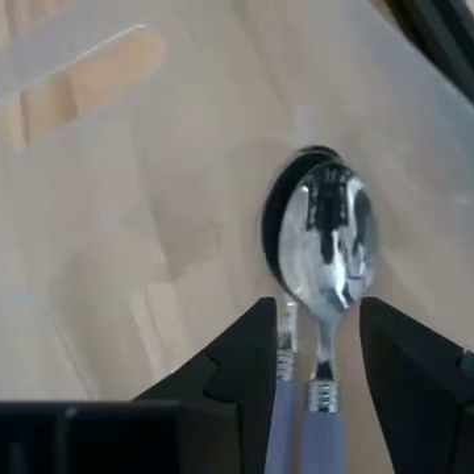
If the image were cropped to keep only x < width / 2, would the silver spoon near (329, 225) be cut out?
yes

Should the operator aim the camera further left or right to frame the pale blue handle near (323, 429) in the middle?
right

